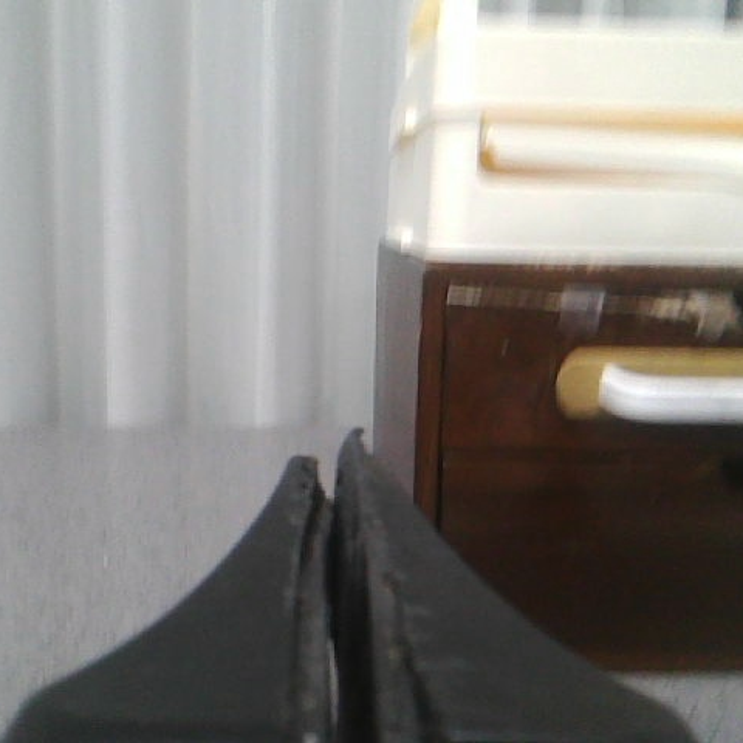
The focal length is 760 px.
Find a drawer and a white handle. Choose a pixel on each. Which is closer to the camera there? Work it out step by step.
Drawer: at (657, 558), depth: about 38.9 cm
White handle: at (646, 398), depth: about 34.4 cm
Depths: 34.4 < 38.9
Answer: white handle
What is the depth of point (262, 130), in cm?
77.2
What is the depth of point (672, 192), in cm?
36.7
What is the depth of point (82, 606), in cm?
45.4
